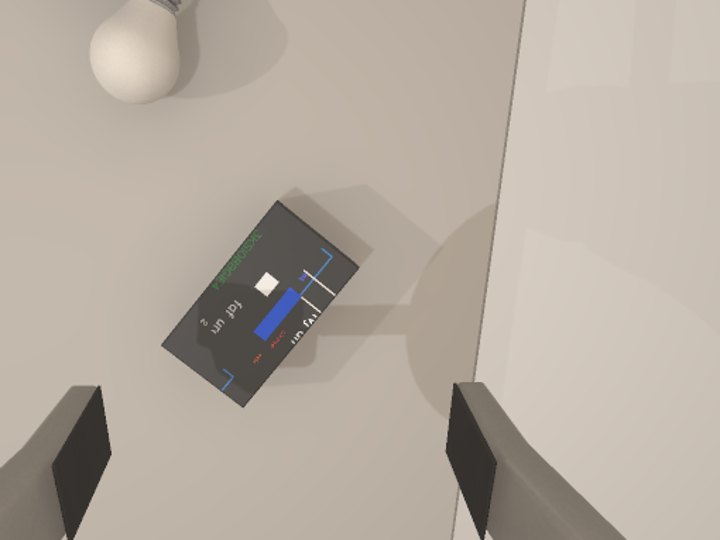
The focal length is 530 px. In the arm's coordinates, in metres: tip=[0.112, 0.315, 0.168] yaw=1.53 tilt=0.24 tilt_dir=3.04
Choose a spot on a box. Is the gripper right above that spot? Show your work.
Box: pixel (260, 305)
Spot straight below the gripper: (279, 343)
Offset right in the picture ≈ -0.008 m
Offset up in the picture ≈ 0.015 m
Picture right, in the arm's axes = (cos(yaw), sin(yaw)) = (cos(1.53), sin(1.53)) = (0.041, 0.999)
Picture up, in the arm's axes = (-sin(yaw), cos(yaw)) = (-0.999, 0.041)
Move = offset right × picture right + offset up × picture up = -0.008 × (0.041, 0.999) + 0.015 × (-0.999, 0.041) = (-0.015, -0.007) m
New position = tip + move = (0.112, 0.315) + (-0.015, -0.007) = (0.097, 0.308) m
Length of the move = √((-0.015)² + (-0.007)²) = 0.017 m
Lined up (within 0.02 m)? 0.017 < 0.02, so yes
